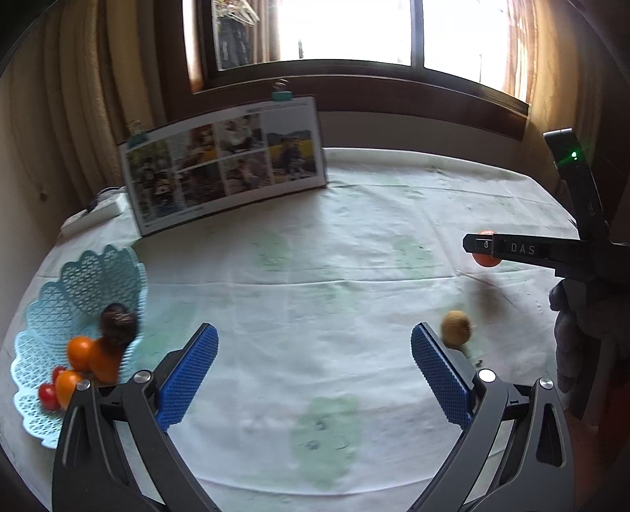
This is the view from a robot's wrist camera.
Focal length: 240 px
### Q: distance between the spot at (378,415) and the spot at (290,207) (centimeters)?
26.2 cm

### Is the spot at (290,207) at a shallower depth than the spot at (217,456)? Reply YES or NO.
NO

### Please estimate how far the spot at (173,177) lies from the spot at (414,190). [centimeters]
35.0 cm

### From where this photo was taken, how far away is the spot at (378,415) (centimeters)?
13.1 cm

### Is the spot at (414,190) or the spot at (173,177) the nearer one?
The spot at (173,177)

